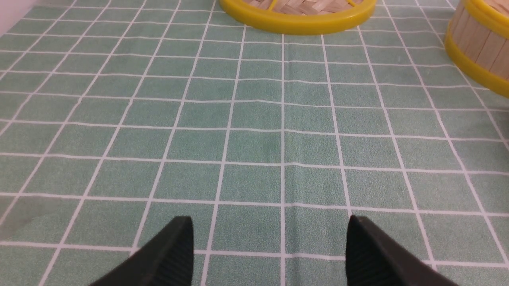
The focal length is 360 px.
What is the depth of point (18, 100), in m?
0.352
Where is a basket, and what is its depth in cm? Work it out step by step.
Pixel: (292, 17)
Endpoints: (233, 17), (369, 17)
Size in the image = 369 - 233 = 136 px
True size ≈ 18.1 cm
Depth = focal length * true size / size in the image = 360 * 18.1 / 136 = 47.9 cm
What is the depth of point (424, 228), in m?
0.260
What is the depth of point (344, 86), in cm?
38.1
